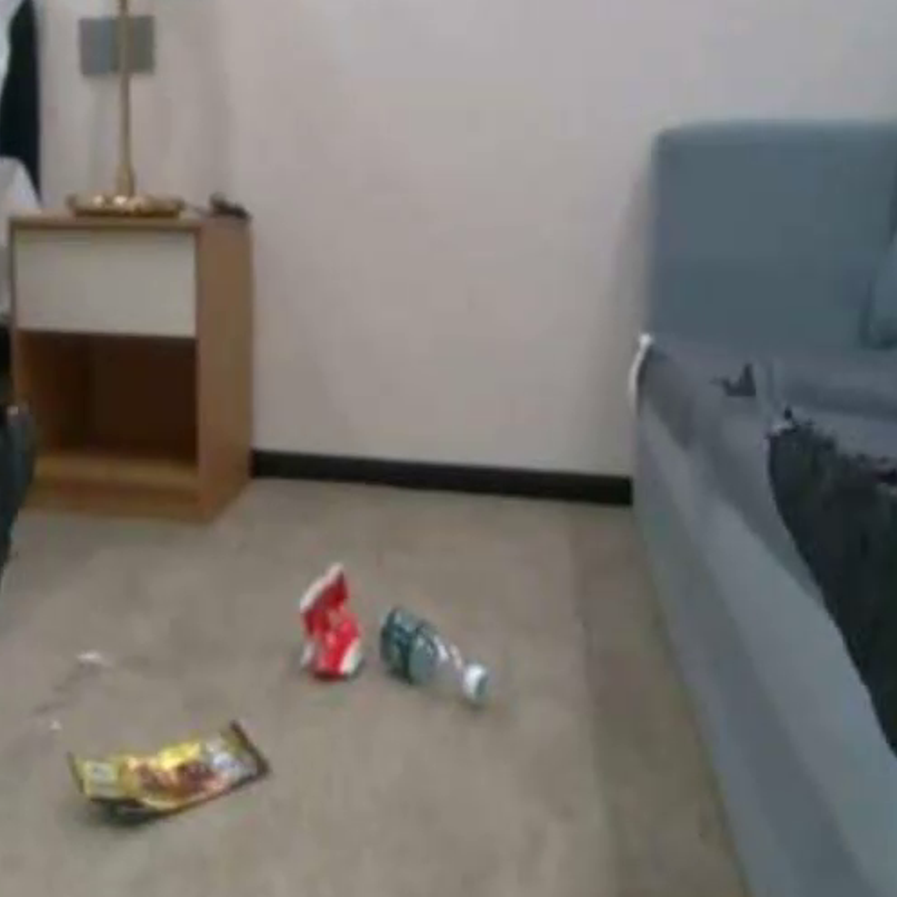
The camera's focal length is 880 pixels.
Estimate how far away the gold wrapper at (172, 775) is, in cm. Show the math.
Actual size ≈ 20.7 cm
Endpoints: (81, 794), (265, 756)
Size in the image = √((265 − 81)² + (794 − 756)²) = 188 px
Distance = focal length × actual size / size in the image = 880 × 20.7 / 188 = 96.9 cm
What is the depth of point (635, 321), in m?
1.80
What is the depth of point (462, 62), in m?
1.81
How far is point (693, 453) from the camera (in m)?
0.99
